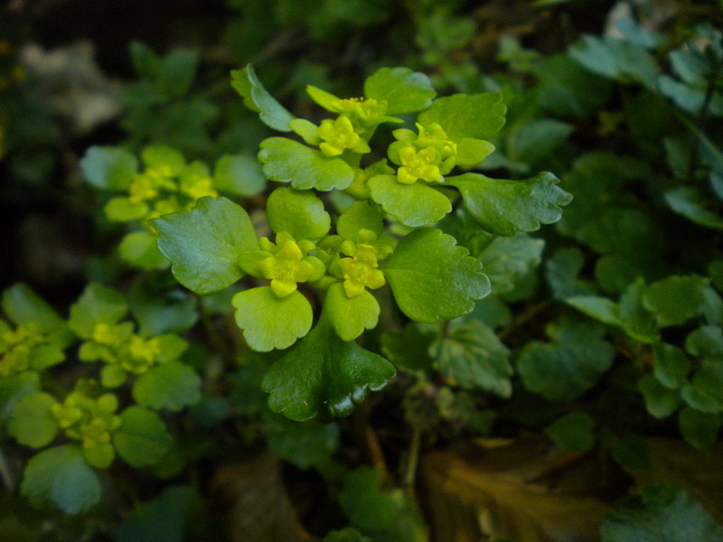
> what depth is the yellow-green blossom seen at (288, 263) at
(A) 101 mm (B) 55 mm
B
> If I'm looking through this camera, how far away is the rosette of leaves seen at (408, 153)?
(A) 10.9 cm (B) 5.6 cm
B
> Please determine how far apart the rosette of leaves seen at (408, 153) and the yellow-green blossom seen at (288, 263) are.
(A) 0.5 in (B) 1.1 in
A
